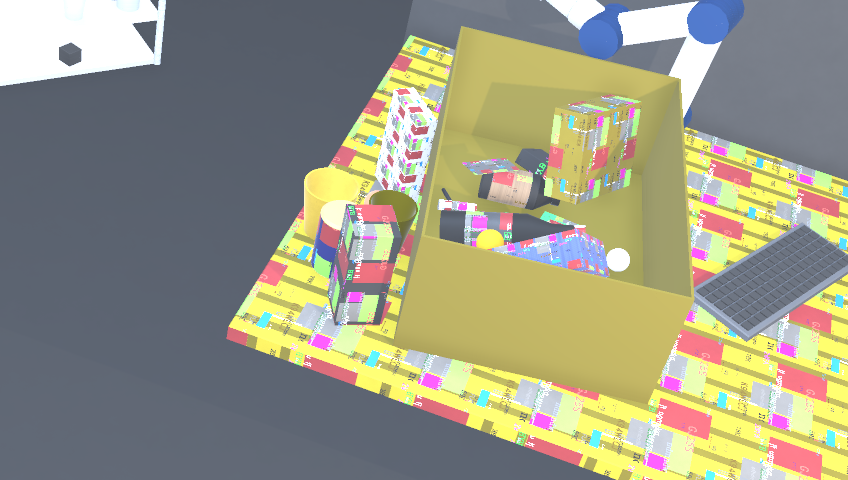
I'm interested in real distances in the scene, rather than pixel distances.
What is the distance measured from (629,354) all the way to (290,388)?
4.207 feet

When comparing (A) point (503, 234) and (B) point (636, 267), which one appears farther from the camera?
(B) point (636, 267)

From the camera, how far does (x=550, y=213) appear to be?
2333 millimetres

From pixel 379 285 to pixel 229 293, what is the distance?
1363mm

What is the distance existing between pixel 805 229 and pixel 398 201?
78.8 cm

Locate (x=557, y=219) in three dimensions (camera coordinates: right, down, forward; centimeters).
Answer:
(23.0, -3.5, 232.4)

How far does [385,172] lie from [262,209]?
1.32 metres

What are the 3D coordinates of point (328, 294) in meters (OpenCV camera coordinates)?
(-0.149, 0.085, 2.095)

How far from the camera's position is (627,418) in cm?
202.6

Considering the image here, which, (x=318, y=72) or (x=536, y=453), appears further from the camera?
(x=318, y=72)

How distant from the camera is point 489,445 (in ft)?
10.18

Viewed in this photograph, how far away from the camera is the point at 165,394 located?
302.1 centimetres

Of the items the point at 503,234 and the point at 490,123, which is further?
the point at 490,123

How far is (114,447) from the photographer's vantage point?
287.9cm

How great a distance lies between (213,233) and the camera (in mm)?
3467

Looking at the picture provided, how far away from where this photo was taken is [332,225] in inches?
81.11

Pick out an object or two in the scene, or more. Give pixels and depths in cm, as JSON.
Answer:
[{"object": "card", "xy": [490, 166], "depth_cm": 232.5}, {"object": "cup", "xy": [325, 191], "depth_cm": 220.9}]

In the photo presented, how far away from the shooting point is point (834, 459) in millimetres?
2048
